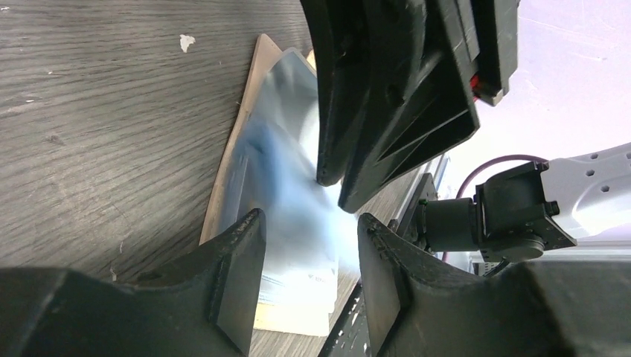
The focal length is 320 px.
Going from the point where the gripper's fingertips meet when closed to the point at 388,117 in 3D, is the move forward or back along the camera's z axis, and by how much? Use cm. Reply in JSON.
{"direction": "back", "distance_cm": 2.3}

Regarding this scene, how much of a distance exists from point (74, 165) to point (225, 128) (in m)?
0.069

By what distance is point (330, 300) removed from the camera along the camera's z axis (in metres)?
0.196

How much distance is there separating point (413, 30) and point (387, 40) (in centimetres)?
1.3

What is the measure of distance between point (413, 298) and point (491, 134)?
0.633 m

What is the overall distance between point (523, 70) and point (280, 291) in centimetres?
57.4

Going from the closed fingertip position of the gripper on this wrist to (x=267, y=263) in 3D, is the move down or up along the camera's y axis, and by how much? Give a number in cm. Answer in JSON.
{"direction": "down", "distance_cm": 2.3}

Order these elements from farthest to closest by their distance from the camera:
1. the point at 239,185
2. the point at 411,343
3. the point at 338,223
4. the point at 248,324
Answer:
the point at 338,223 > the point at 239,185 > the point at 248,324 > the point at 411,343

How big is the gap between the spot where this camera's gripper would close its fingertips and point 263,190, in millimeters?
32

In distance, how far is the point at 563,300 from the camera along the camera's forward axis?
3.2cm

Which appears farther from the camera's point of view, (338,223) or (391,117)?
(338,223)

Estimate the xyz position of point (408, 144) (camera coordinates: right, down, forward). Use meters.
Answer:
(0.044, -0.017, 0.151)

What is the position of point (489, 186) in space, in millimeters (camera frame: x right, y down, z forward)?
(186, 6, 341)

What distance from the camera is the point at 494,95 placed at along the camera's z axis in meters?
0.142

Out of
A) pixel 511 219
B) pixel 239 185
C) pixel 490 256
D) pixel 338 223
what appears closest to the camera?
pixel 239 185

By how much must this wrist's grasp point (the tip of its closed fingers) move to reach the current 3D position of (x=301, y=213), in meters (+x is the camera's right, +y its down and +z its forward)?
(-0.005, 0.000, 0.032)

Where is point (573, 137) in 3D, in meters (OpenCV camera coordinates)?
(0.442, -0.073, 0.545)

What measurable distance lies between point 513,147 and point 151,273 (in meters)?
0.666

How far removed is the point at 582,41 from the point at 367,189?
1.763ft

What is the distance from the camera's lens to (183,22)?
5.74 inches

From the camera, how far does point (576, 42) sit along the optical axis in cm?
48.7

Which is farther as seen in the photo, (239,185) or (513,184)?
(513,184)

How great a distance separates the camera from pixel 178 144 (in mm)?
136

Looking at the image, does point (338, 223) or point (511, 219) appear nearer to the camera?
point (338, 223)

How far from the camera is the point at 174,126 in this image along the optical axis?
13.5 cm

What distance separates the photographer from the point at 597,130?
1.724ft

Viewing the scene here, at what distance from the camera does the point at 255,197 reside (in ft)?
0.531
